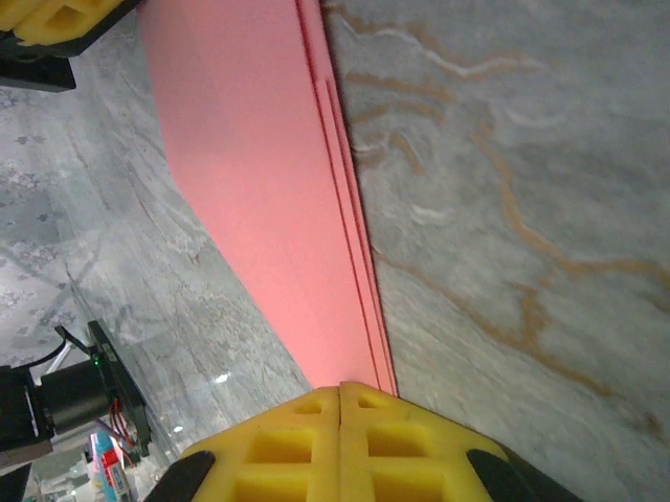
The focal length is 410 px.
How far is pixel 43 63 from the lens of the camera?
146 millimetres

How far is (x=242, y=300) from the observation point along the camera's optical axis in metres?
0.133

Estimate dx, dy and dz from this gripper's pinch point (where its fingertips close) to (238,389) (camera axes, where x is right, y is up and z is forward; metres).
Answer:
(-0.039, -0.018, 0.064)

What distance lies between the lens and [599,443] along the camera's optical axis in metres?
0.053

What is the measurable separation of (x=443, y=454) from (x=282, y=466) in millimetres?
25

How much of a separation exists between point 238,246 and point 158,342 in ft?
0.524

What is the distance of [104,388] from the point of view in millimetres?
416

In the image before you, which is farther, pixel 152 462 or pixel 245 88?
pixel 152 462

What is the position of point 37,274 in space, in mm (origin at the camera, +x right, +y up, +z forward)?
(-471, -36, 636)

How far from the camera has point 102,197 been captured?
27.6 centimetres

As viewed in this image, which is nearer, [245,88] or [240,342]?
[245,88]

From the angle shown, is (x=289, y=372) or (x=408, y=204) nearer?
(x=408, y=204)

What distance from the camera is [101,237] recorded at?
32.1 centimetres

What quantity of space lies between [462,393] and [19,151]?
28.53 inches

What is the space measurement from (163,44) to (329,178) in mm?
90

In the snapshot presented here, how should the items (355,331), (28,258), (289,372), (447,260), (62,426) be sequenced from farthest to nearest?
1. (28,258)
2. (62,426)
3. (289,372)
4. (355,331)
5. (447,260)

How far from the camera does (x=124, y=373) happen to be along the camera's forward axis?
1.312 ft

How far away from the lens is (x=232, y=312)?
14.2 centimetres

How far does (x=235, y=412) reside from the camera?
16.6 centimetres

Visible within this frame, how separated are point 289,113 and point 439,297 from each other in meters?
0.049

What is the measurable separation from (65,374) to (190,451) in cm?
43.5

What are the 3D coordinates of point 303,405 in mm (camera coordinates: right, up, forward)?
(-7, -31, 81)

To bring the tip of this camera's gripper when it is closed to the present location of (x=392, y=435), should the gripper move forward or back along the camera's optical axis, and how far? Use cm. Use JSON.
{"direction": "back", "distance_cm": 2.2}

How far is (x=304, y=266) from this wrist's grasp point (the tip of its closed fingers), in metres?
0.033

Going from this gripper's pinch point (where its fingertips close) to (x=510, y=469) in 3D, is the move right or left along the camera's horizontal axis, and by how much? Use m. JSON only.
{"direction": "right", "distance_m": 0.024}

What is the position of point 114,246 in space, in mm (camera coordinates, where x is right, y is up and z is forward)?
(-156, 4, 286)

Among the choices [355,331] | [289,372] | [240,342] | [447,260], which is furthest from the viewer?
[240,342]
